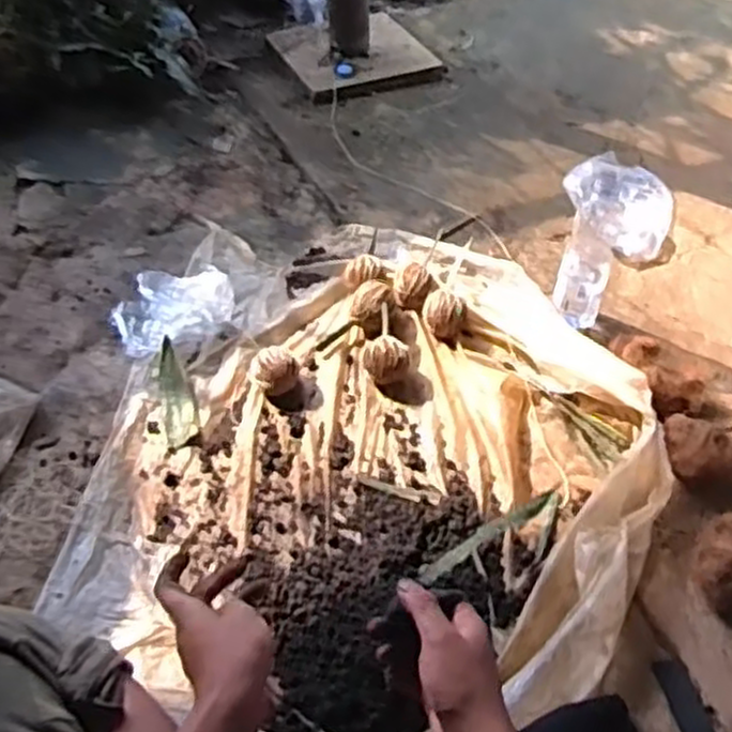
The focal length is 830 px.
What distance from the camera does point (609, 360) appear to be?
3.494ft

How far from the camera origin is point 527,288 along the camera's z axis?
48.09 inches

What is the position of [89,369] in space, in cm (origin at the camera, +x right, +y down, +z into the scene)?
(-38.3, 0.5, 115.6)

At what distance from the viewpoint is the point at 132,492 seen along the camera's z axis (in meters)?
1.003

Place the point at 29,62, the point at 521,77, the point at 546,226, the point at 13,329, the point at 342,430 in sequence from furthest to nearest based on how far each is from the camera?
1. the point at 521,77
2. the point at 29,62
3. the point at 546,226
4. the point at 13,329
5. the point at 342,430

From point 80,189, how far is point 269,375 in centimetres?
61.2

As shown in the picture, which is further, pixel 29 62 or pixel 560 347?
pixel 29 62

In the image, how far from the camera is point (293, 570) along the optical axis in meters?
0.921

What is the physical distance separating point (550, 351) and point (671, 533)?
0.278 m

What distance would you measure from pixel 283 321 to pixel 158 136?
584mm

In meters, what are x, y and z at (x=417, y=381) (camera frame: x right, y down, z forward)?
(0.070, 0.021, 1.112)

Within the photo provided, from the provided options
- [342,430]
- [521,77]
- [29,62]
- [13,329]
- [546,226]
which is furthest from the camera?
[521,77]

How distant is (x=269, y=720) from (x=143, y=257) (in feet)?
2.526

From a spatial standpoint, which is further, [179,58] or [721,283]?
[179,58]

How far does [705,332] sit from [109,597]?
87.1 centimetres

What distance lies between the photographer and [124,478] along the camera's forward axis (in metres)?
1.016

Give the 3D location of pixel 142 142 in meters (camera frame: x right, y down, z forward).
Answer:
(-0.417, -0.417, 1.552)

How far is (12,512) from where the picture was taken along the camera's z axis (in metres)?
0.989

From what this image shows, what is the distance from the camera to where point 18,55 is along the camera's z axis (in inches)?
58.87

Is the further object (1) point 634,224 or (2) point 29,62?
(2) point 29,62

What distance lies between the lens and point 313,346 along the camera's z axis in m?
1.169

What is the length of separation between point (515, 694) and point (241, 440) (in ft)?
1.521

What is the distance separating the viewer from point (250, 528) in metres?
0.968
